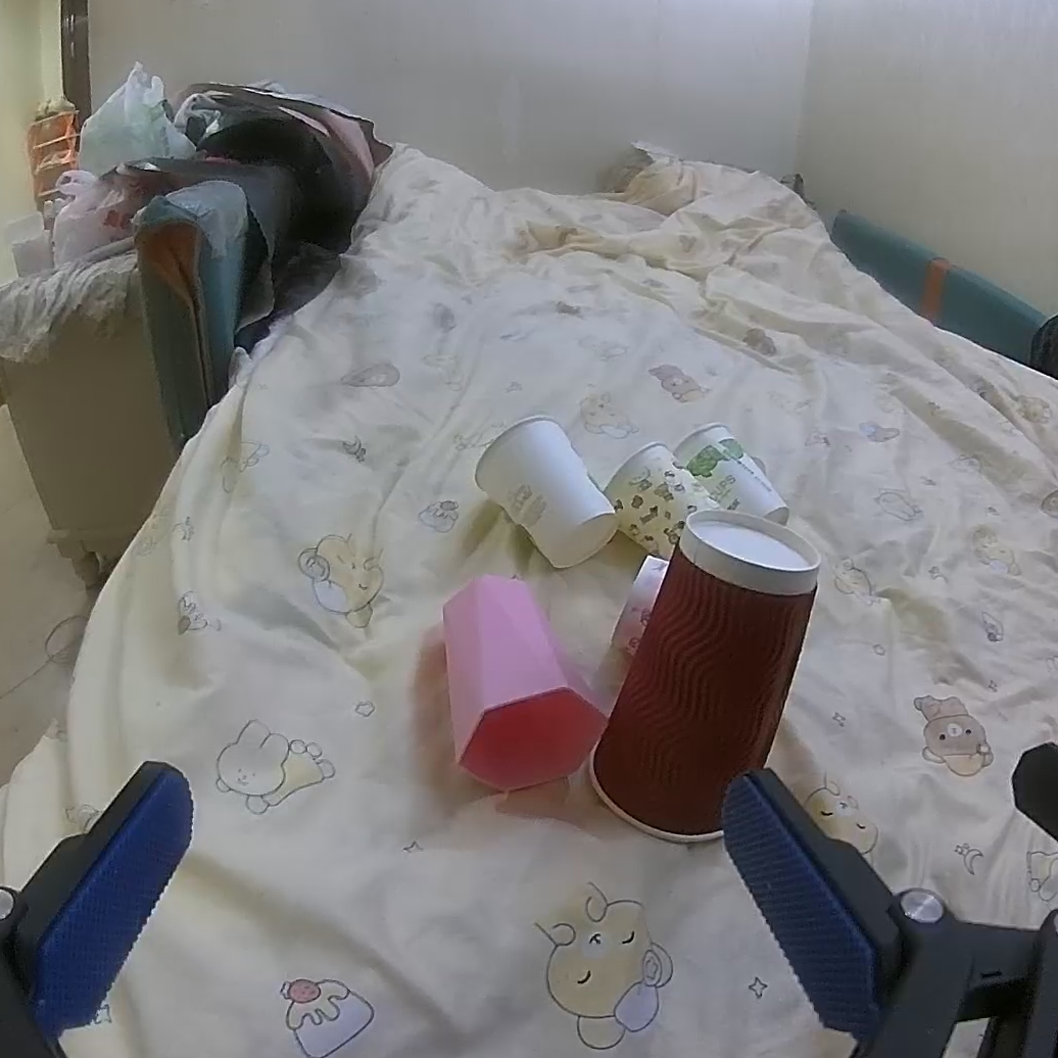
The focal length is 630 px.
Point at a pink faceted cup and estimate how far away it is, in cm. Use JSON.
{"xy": [514, 698], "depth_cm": 25.3}
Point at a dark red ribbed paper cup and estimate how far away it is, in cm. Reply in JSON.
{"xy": [708, 682], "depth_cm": 22.9}
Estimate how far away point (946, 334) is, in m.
0.764
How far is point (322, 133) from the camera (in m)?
1.038
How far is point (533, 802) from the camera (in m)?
0.277
